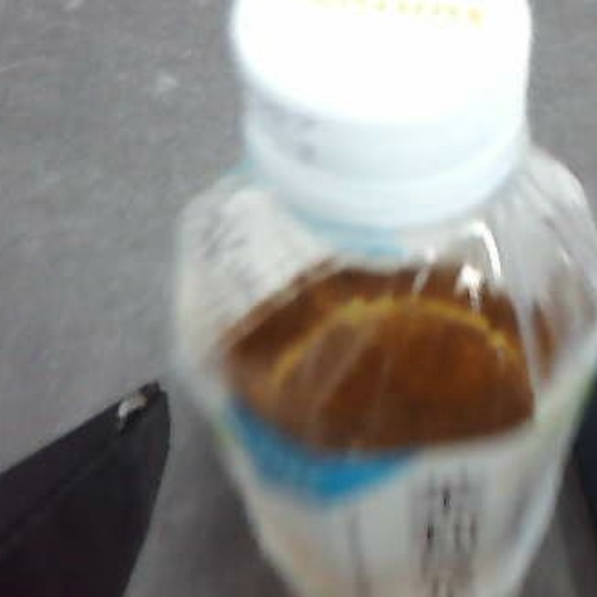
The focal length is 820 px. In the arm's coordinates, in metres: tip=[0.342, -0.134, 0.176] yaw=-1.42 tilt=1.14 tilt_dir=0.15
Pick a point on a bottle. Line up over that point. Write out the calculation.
Bottle: at (383, 370)
Where the gripper would land: (429, 403)
Offset right in the image ≈ -0.006 m
Offset up in the image ≈ -0.006 m, ignoring height (the point only appears above the landing spot because of the viewpoint)
Image right, in the arm's axes = (cos(yaw), sin(yaw)) = (cos(-1.42), sin(-1.42)) = (0.150, -0.989)
Image up, in the arm's axes = (-sin(yaw), cos(yaw)) = (0.989, 0.150)
Move = offset right × image right + offset up × image up = -0.006 × (0.150, -0.989) + (-0.006) × (0.989, 0.150) = (-0.007, 0.005) m
Goal = tip + move = (0.342, -0.134) + (-0.007, 0.005) = (0.335, -0.129) m
Length of the move = √((-0.007)² + 0.005²) = 0.009 m
Already lined up (within 0.02 m)? 0.009 < 0.02, so yes
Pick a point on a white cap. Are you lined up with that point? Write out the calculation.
White cap: at (383, 22)
Where the gripper would land: (429, 403)
Offset right in the image ≈ -0.006 m
Offset up in the image ≈ 0.015 m
Image right, in the arm's axes = (cos(yaw), sin(yaw)) = (cos(-1.42), sin(-1.42)) = (0.150, -0.989)
Image up, in the arm's axes = (-sin(yaw), cos(yaw)) = (0.989, 0.150)
Move = offset right × image right + offset up × image up = -0.006 × (0.150, -0.989) + 0.015 × (0.989, 0.150) = (0.014, 0.008) m
Goal = tip + move = (0.342, -0.134) + (0.014, 0.008) = (0.356, -0.126) m
Length of the move = √(0.014² + 0.008²) = 0.016 m
Lined up (within 0.02 m)? 0.016 < 0.02, so yes
